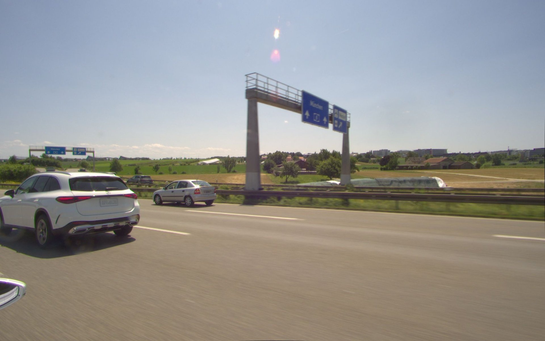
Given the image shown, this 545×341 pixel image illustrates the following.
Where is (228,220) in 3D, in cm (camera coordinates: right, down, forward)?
(-161, 156, 1006)

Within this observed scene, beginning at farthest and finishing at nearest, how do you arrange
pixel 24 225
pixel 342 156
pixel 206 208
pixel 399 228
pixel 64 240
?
1. pixel 342 156
2. pixel 206 208
3. pixel 399 228
4. pixel 24 225
5. pixel 64 240

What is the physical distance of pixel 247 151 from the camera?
19.1 meters

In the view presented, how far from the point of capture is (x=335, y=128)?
2846cm

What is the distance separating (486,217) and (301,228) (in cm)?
730

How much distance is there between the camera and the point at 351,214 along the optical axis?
1182 cm

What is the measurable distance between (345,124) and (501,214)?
2132cm

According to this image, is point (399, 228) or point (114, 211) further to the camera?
point (399, 228)

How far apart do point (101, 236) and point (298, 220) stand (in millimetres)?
6455

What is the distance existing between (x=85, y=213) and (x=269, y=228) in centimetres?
486

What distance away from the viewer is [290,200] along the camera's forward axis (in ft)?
53.2

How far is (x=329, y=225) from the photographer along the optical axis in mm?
9108

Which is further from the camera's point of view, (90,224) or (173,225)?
(173,225)

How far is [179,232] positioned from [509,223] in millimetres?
10581

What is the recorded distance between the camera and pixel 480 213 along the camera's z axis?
36.1ft

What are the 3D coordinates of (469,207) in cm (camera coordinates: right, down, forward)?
(850, 133, 1208)

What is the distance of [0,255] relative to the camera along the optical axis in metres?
5.64

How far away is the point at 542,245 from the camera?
6220mm

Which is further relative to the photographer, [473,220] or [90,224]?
[473,220]

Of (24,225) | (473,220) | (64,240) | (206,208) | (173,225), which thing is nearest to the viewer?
(64,240)

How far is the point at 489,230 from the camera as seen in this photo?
322 inches

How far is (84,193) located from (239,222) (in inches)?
196

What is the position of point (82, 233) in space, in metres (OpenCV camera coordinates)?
(-3.50, 1.02, 5.12)
